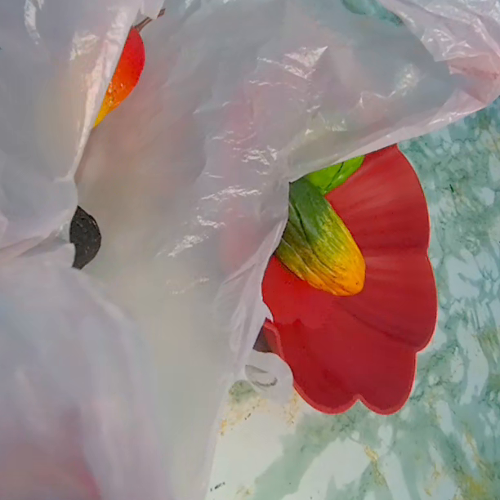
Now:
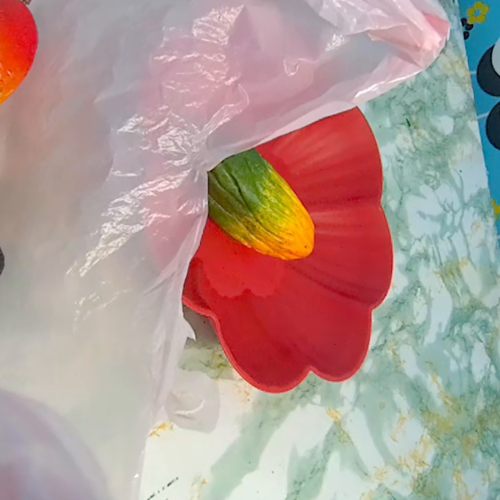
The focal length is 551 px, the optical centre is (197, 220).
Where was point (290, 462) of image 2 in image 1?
[328, 492]
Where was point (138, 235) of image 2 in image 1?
[222, 231]
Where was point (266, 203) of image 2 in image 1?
[324, 237]
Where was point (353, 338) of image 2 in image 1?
[397, 377]
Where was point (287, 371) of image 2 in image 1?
[336, 395]
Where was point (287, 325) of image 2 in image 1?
[334, 355]
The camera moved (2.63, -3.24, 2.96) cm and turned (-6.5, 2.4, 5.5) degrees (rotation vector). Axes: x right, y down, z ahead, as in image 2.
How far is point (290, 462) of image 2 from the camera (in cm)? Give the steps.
In image 1: (328, 492)
Lens distortion: small, but non-square pixels can throw off triangulation
Estimated depth ~ 39.6 cm
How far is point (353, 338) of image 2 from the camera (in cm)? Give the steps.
In image 1: (397, 377)
Lens distortion: small, but non-square pixels can throw off triangulation
Estimated depth ~ 39.4 cm
